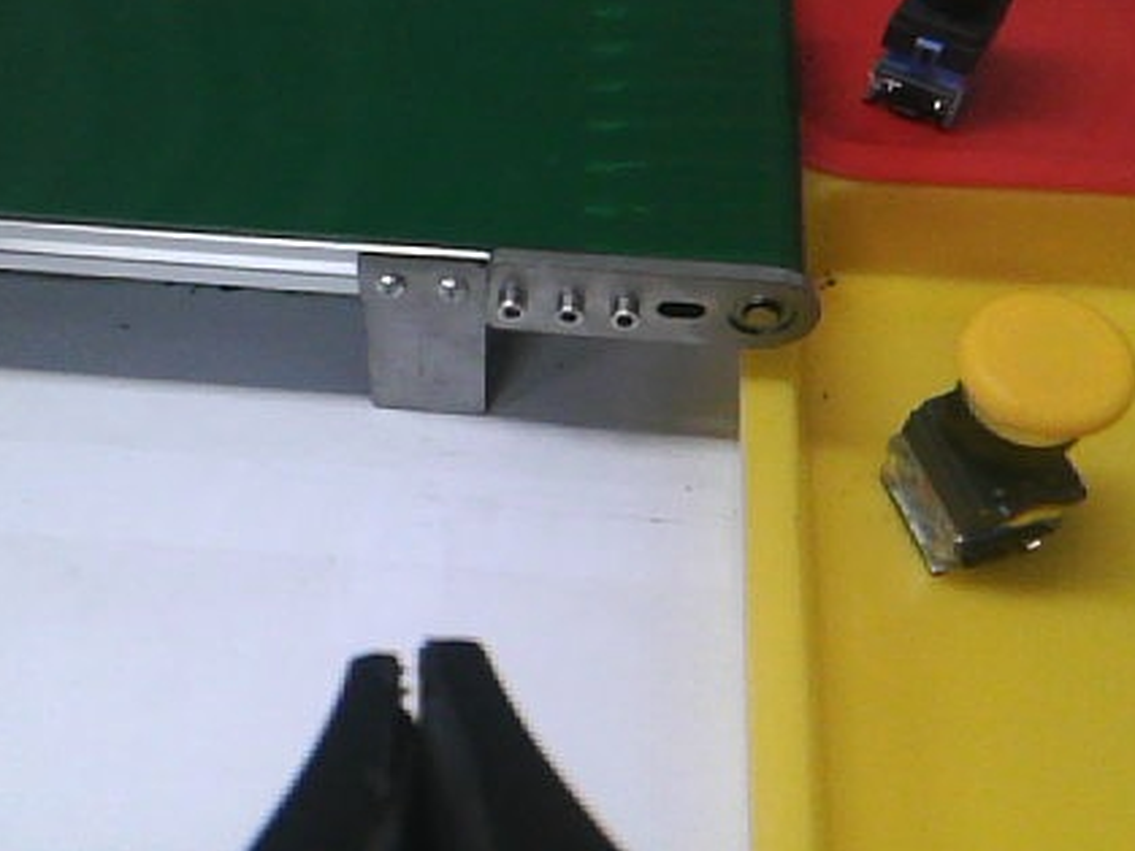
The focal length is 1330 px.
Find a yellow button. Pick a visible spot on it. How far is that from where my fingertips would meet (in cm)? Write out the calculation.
Where the fingertips would meet: at (437, 754), depth ≈ 11.7 cm
Yellow button: at (1046, 367), depth ≈ 29.6 cm
Forward = object depth - fingertip depth = 29.6 - 11.7 = 17.9 cm
Right of the fingertips ≈ 13.9 cm
Down from the fingertips ≈ -3.7 cm
Straight-line distance = √(forward² + right² + down²) = √(17.9² + 13.9² + (-3.7)²) = 23.0 cm
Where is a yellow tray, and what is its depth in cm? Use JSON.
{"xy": [1017, 757], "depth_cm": 32.4}
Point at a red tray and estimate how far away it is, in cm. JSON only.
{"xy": [1130, 69], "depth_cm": 45.0}
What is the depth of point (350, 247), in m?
0.335
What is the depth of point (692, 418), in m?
0.384
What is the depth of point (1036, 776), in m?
0.321
